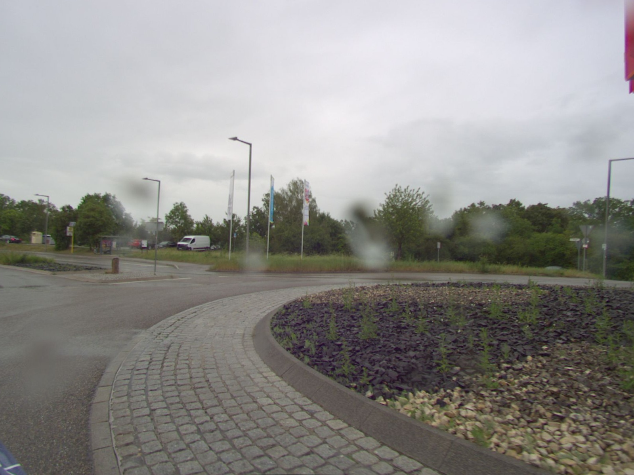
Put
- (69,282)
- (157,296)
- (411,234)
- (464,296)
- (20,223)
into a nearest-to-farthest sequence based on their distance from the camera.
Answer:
(464,296)
(157,296)
(69,282)
(411,234)
(20,223)

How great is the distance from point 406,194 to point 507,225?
32.7m

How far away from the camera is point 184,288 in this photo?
1438 cm

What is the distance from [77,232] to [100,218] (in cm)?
448

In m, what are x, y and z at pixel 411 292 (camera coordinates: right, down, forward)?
(2.52, 1.43, 10.72)

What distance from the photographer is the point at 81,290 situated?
45.3ft

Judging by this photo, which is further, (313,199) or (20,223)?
(20,223)

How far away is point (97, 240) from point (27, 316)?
48699mm

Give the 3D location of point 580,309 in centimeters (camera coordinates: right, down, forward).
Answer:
(453, 120, 711)

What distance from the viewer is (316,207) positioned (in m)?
59.3

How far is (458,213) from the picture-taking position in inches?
2851

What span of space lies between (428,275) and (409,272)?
2.59 metres

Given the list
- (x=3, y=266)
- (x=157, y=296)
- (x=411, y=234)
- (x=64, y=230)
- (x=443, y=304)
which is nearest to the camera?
(x=443, y=304)

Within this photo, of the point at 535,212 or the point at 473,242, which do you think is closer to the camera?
the point at 473,242

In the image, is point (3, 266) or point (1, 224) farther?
point (1, 224)

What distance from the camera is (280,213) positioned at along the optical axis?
58.8 metres

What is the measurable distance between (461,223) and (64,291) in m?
68.8

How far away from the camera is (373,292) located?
443 inches

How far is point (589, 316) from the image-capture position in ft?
21.3

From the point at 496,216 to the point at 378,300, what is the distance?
65852mm

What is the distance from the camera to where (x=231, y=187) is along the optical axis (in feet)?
109

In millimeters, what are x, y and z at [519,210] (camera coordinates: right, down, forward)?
(38890, -5105, 78660)

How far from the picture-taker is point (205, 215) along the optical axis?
6653 cm
